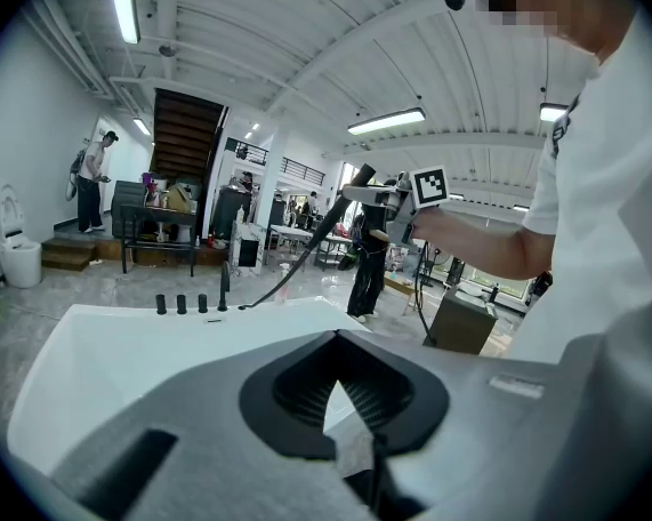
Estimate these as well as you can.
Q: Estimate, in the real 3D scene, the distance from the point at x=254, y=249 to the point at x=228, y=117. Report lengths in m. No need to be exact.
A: 2.4 m
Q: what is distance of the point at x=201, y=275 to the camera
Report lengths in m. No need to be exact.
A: 2.2 m
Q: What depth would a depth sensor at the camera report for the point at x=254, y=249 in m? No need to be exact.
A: 2.6 m
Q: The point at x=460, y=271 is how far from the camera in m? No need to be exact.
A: 4.4 m
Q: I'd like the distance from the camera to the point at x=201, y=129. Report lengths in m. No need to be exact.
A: 2.5 m
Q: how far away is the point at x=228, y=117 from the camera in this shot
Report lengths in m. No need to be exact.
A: 2.2 m
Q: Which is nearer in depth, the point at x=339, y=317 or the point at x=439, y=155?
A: the point at x=339, y=317
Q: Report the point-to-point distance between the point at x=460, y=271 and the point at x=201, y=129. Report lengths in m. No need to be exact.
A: 7.4 m
